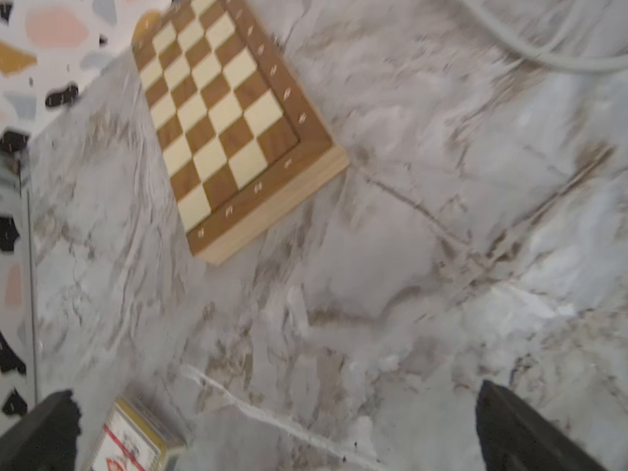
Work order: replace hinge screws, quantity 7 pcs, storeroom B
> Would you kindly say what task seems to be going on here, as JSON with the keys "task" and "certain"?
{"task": "possibly handling items on a marbled surface", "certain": false}
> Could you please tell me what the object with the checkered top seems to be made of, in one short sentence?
It seems to be made of wood.
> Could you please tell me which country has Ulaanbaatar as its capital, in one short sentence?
Ulaanbaatar is the capital of Mongolia.
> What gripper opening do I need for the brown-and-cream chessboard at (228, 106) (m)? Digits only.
0.112
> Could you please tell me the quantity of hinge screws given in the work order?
7 pcs
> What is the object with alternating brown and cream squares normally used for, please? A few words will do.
Playing chess or draughts
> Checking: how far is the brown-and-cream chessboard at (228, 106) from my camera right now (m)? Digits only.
0.296
